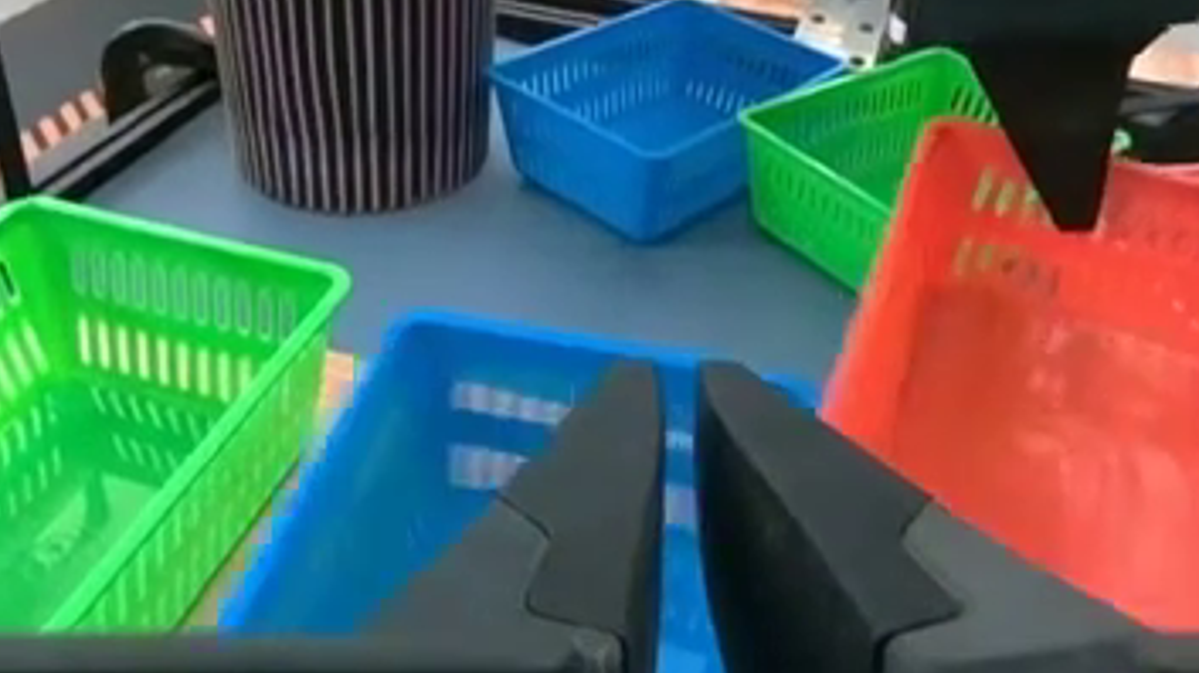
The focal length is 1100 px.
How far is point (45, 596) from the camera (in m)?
0.30
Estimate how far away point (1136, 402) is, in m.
0.30
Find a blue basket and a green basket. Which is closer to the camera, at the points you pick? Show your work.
Blue basket: at (619, 96), depth ≈ 59.7 cm
Green basket: at (1, 463), depth ≈ 33.0 cm
Depths: 33.0 < 59.7
Closer to the camera: green basket
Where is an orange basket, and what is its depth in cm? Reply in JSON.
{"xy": [1095, 378], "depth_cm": 31.1}
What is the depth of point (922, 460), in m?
0.29
